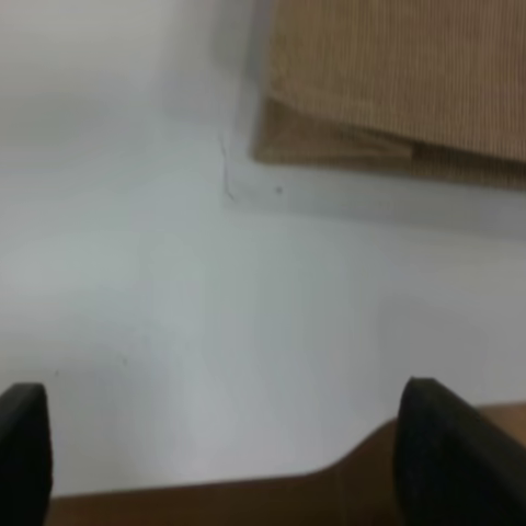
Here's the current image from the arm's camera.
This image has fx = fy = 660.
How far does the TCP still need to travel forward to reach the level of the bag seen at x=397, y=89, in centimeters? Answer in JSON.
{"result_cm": 22.6}
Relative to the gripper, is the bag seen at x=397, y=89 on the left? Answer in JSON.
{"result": false}
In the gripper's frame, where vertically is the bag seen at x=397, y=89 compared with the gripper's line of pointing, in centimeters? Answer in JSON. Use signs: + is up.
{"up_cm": 2.9}
